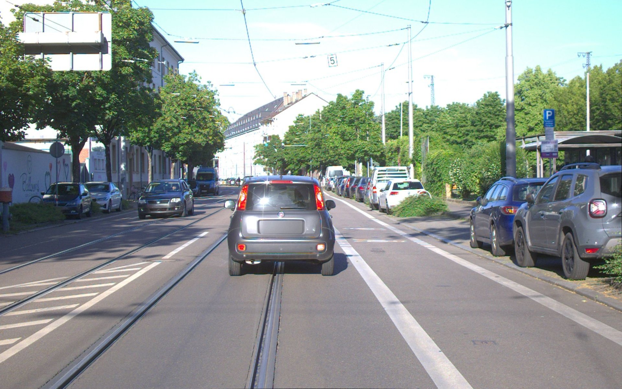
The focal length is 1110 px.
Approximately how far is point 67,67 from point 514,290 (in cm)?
2685

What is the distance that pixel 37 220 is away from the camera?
38200mm

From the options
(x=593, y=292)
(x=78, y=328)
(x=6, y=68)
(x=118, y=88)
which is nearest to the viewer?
(x=78, y=328)

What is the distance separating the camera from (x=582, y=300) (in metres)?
13.8

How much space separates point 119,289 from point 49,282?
1.92m

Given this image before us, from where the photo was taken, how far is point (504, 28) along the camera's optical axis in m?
37.5

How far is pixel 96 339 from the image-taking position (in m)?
10.4

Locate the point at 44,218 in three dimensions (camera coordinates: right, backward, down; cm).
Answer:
(-921, -3861, 97)

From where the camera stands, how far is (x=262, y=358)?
9313 mm

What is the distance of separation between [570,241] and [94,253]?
10328mm

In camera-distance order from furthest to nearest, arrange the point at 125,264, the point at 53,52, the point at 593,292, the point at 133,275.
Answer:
the point at 53,52
the point at 125,264
the point at 133,275
the point at 593,292

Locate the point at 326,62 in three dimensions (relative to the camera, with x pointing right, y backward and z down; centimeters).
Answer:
(59, -3760, -431)

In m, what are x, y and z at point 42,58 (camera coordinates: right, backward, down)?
(-8.32, -34.66, -4.10)

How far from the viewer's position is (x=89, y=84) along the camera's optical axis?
5164 cm

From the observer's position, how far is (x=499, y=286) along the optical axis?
51.1ft

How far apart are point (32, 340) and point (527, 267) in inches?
393

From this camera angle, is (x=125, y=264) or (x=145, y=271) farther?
(x=125, y=264)

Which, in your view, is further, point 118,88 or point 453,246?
point 118,88

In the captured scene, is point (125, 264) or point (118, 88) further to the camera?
point (118, 88)

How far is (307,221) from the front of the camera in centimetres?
1586

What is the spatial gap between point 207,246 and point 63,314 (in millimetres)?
11735

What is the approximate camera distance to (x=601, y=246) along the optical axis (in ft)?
49.0

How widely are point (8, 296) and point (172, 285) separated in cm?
227
